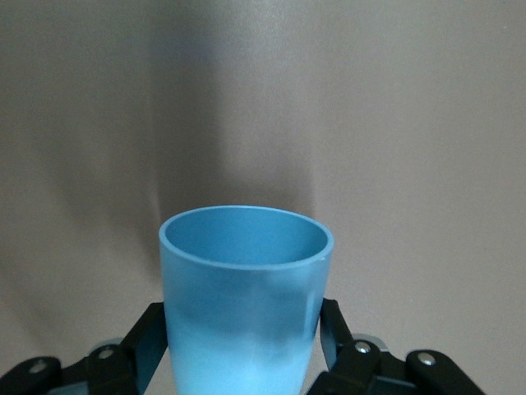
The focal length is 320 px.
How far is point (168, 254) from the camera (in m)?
0.124
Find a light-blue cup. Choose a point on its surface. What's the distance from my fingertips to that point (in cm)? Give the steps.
Where the fingertips would meet: pixel (244, 314), depth ~ 16.4 cm
Light-blue cup: pixel (245, 267), depth ~ 11.5 cm
Forward = object depth - fingertip depth = 11.5 - 16.4 = -4.9 cm
Right of the fingertips ~ 0.4 cm
Down from the fingertips ~ -3.5 cm
Total distance = sqrt(forward**2 + right**2 + down**2) = sqrt((-4.9)**2 + 0.4**2 + (-3.5)**2) = 6.0 cm
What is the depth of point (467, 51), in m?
0.191
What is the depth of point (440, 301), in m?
0.203
